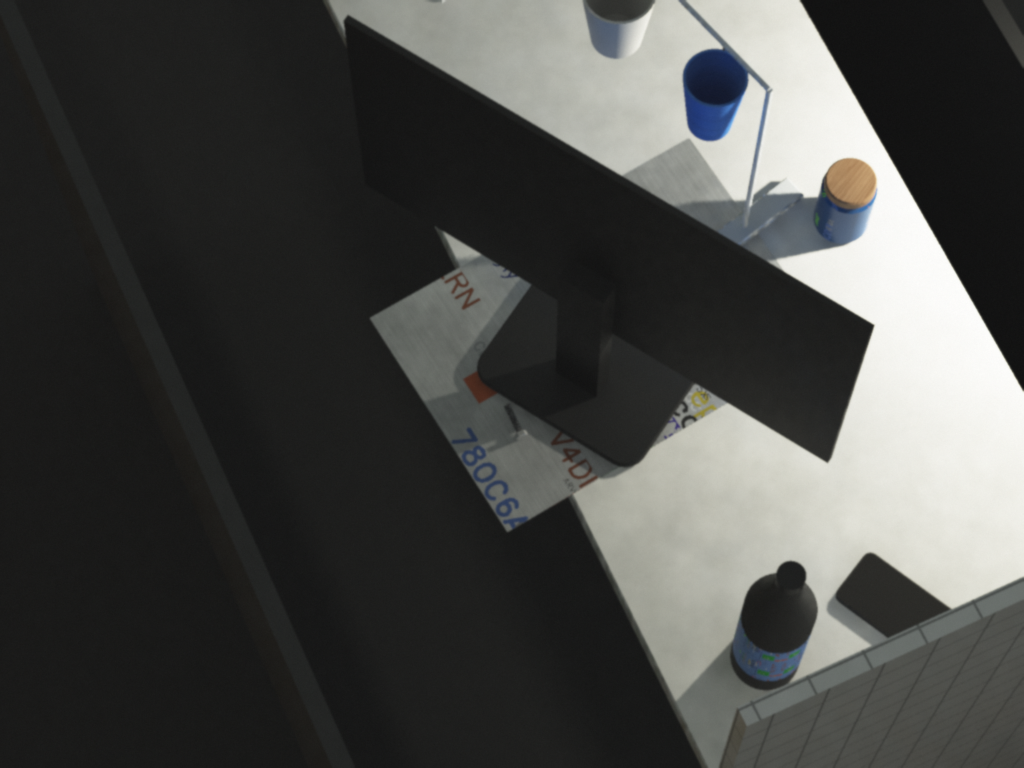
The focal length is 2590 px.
What's the distance from my viewpoint to the bolt @ 515,423? I need it in metres.
around 2.91 m
Between the phone @ 886,597 and the cup @ 713,93, what's the distance? I need it in metres.
around 0.58 m
Give the depth of the phone @ 886,597 relative to the camera. I need it in metres.
around 2.83 m
How far into the scene is the cup @ 713,93, counting from the camera? I need it in metres.
around 2.78 m
How far does the surface at 795,334 lie from the point of view of this shot? I need it in metres.
around 2.51 m
Estimate how far from the lens the surface at 749,395 is. I need it in metres.
around 2.72 m
The surface at 632,41 is how far from the camera? I need it in metres.
around 2.78 m
